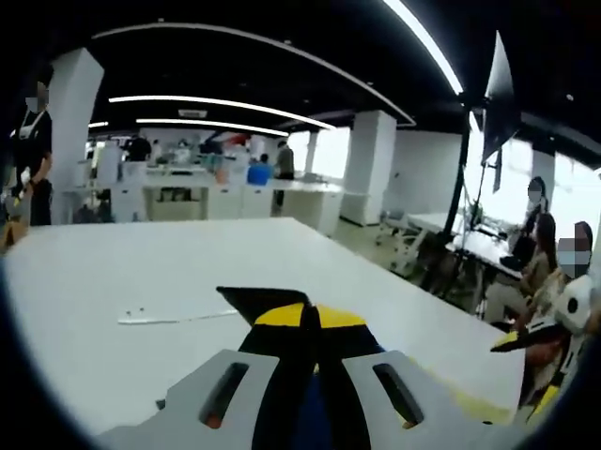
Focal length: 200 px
Input: Tell me the distance from the camera to the point at (x=250, y=180). Report lengths in m. Roughly is fine.
Output: 2.3
Input: Tell me the distance from the camera to the point at (x=353, y=96). Report lengths in m. Roughly is fine.
Output: 3.3
Input: Tell me the distance from the camera to the point at (x=370, y=152). Report lengths in m. Roughly is fine.
Output: 3.6
Input: Tell me the distance from the camera to the point at (x=325, y=112). Report lengths in m. Roughly is fine.
Output: 4.4
Input: Tell me the distance from the camera to the point at (x=341, y=91). Report lengths in m. Roughly is fine.
Output: 3.2
